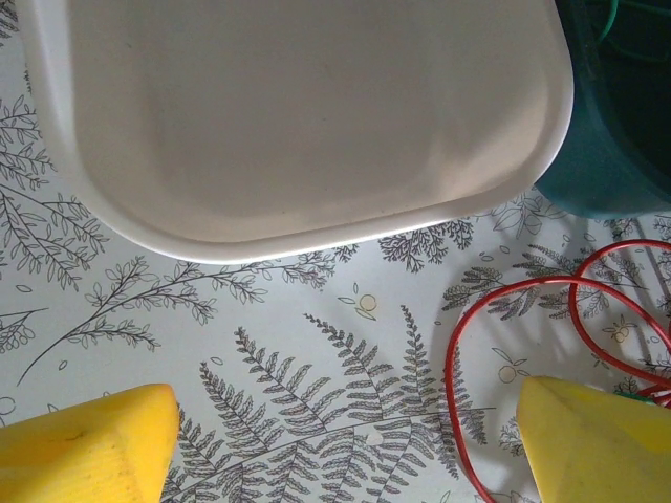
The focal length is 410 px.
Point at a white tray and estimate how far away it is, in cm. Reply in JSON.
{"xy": [234, 130], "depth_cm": 17.8}
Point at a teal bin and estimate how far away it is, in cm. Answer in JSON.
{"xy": [609, 172], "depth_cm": 14.7}
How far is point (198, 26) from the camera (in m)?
0.18
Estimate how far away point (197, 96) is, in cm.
17.7
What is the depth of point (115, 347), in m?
0.16
